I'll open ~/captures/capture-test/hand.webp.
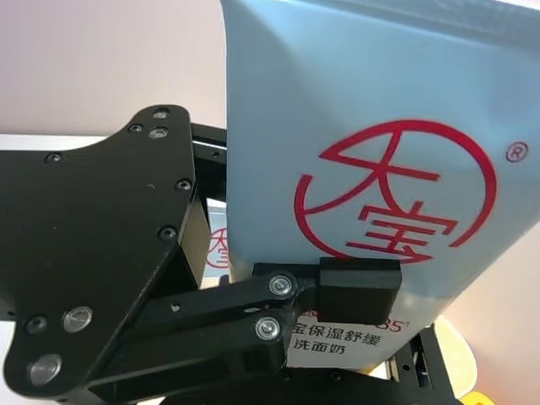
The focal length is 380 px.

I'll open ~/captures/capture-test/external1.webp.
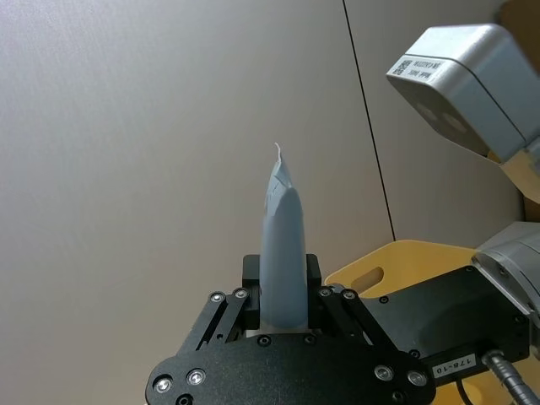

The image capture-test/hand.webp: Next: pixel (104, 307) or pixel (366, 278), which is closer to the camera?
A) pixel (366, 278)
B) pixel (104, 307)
B) pixel (104, 307)
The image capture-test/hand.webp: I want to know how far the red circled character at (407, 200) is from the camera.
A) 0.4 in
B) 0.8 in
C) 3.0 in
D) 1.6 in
C) 3.0 in
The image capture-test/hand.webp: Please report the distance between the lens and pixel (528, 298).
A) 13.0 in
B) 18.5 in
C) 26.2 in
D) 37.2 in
A) 13.0 in
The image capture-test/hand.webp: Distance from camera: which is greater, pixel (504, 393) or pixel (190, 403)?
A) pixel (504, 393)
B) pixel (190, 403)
A) pixel (504, 393)
